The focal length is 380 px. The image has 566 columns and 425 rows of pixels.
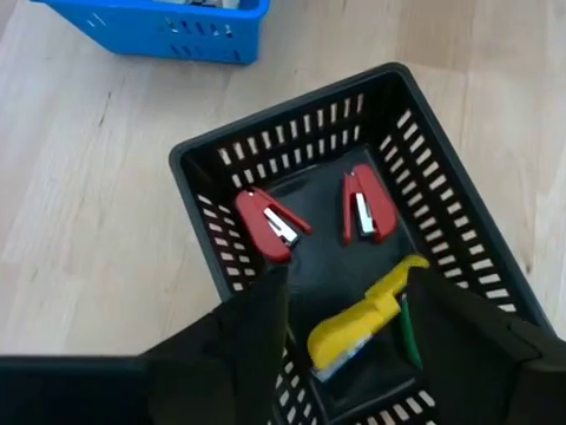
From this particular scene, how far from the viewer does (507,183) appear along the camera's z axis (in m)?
0.22

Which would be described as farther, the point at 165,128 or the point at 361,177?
the point at 165,128

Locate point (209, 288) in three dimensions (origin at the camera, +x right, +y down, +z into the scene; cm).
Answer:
(-3.9, 4.1, 20.6)

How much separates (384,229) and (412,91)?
2.74 inches

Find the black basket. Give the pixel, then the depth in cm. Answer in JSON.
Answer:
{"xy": [449, 224], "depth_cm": 17.6}

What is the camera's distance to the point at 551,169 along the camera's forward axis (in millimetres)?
217

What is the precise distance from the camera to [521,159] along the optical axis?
21.9 centimetres

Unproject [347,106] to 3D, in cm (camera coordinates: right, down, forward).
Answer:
(3.2, -5.2, 18.5)

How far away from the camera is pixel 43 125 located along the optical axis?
23.1cm

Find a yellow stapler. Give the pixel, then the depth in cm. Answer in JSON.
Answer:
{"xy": [357, 325], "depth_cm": 18.2}

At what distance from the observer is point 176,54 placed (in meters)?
0.23

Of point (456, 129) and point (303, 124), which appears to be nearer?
point (303, 124)

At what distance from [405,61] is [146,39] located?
152mm

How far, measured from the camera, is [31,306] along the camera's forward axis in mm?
206

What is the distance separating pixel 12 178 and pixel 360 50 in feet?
0.71

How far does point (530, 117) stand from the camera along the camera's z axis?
8.87 inches

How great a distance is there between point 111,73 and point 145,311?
14.3 cm

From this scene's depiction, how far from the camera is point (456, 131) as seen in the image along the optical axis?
0.736 feet

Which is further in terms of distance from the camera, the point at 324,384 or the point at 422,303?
the point at 324,384
